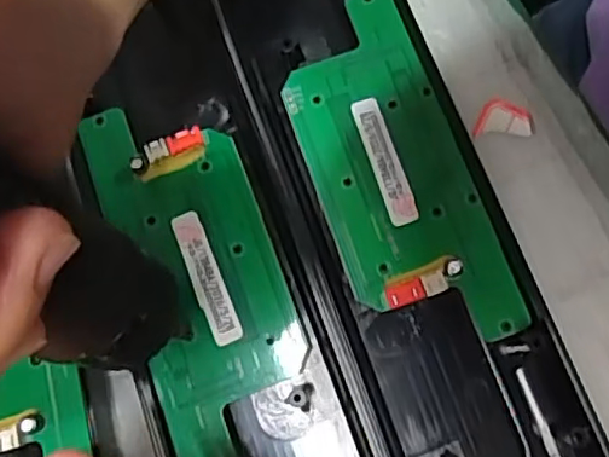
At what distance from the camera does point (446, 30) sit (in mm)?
275

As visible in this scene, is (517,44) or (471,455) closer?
(471,455)

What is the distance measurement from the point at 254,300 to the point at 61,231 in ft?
0.456

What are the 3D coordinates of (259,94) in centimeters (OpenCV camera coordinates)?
(-1.8, -5.3, 27.1)

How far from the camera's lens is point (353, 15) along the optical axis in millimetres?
262

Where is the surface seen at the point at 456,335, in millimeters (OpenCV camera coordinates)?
(54, 37, 248)

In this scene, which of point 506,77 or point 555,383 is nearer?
point 555,383

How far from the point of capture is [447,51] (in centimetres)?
27.3

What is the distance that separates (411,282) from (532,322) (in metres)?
0.044

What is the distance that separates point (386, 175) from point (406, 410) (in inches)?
3.23

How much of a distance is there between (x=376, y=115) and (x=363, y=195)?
0.030 m

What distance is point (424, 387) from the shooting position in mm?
248

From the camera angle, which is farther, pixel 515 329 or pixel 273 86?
pixel 273 86

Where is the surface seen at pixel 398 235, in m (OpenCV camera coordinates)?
(0.034, 0.002, 0.248)

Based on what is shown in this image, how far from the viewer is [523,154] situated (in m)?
0.262

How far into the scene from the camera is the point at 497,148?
0.263 meters

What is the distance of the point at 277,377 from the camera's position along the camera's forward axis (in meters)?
0.247

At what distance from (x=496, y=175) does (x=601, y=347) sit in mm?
71

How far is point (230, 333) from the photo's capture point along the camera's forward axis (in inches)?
9.78

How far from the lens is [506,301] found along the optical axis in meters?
0.241

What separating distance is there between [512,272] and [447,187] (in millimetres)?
37
